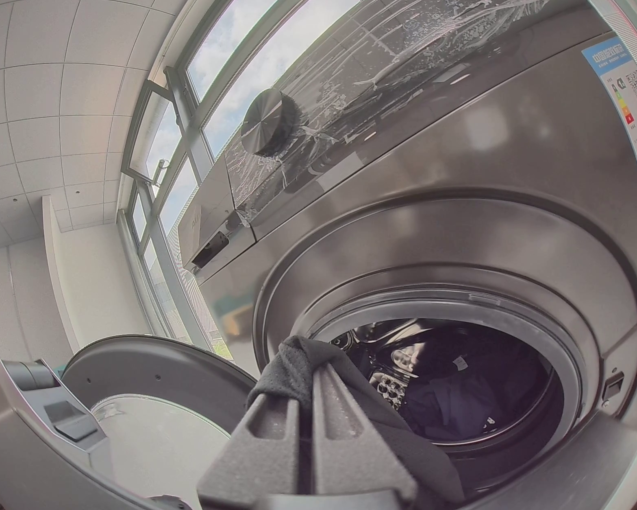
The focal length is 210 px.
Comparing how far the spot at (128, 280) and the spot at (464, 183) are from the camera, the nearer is the spot at (464, 183).
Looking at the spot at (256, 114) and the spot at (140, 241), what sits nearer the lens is the spot at (256, 114).
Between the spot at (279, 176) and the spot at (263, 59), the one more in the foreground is the spot at (279, 176).
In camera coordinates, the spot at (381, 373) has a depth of 20.6 inches.
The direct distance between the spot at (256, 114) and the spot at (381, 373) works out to 24.2 inches.
